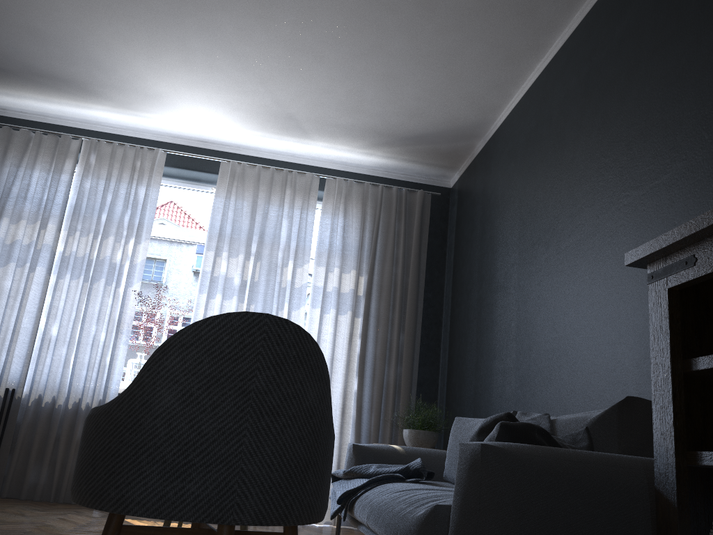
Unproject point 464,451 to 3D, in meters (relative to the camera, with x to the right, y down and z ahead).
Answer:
(0.30, 0.48, 1.72)

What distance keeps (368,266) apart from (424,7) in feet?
7.22

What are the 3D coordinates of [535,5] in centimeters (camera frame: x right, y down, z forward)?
(99, -150, 342)

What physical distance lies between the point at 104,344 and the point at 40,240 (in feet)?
3.18

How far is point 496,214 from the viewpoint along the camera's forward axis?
172 inches

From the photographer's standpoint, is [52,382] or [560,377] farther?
[52,382]

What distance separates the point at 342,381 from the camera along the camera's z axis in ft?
16.0

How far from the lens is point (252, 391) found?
4.50ft

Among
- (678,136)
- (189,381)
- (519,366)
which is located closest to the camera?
(189,381)

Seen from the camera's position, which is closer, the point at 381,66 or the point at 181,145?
the point at 381,66

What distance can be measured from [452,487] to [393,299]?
230cm

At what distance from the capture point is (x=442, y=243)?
5501 millimetres

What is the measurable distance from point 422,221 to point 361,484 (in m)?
2.84

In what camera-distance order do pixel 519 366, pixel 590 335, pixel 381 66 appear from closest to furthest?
1. pixel 590 335
2. pixel 519 366
3. pixel 381 66

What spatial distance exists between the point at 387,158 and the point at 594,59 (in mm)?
2347

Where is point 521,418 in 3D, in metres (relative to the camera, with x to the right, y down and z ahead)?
(0.73, 0.62, 2.73)

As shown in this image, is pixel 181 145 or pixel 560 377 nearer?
pixel 560 377

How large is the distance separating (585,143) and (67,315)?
3772 millimetres

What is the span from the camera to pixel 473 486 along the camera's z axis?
1.64 meters

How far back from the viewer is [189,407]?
1343 millimetres

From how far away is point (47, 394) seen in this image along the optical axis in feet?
14.6

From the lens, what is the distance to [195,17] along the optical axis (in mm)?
3790

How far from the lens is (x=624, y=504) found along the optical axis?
1635mm
